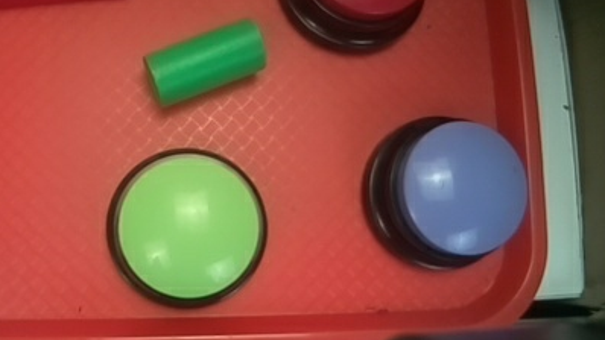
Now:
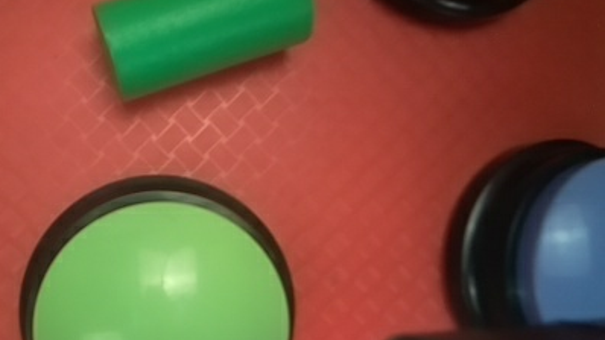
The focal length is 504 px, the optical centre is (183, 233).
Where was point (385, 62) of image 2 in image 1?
[317, 78]
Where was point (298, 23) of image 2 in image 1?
[257, 59]
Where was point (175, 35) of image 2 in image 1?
[189, 69]
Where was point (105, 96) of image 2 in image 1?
[151, 106]
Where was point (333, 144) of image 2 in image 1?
[287, 128]
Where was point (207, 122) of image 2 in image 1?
[210, 118]
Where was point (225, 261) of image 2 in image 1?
[220, 188]
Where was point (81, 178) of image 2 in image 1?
[138, 154]
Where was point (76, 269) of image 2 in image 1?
[140, 194]
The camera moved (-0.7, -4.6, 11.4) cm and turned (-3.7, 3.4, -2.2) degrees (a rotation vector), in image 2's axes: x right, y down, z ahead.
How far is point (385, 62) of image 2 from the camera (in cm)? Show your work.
Match in image 1: (317, 78)
Lens distortion: small
Without the rotation = (317, 78) rotated by (3.7, -3.4, 2.2) degrees = (294, 49)
Shift in x = 294 - 385 = -91 px
Pixels from centre = 294 - 183 = 111 px
Depth = (focal length * move right - pixels from centre * move ahead) / shift = (504 * (-0.7) - 111 * 11.4) / (-91) = (-352.8 - 1265.4) / (-91) = -1618.2 / (-91) = 17.8 cm
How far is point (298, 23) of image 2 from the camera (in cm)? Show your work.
Match in image 1: (257, 59)
Lens distortion: small
Without the rotation = (257, 59) rotated by (3.7, -3.4, 2.2) degrees = (235, 26)
Shift in x = 235 - 298 = -63 px
Pixels from centre = 235 - 183 = 52 px
Depth = (focal length * move right - pixels from centre * move ahead) / shift = (504 * (-0.7) - 52 * 11.4) / (-63) = (-352.8 - 592.8) / (-63) = -945.6 / (-63) = 15.0 cm
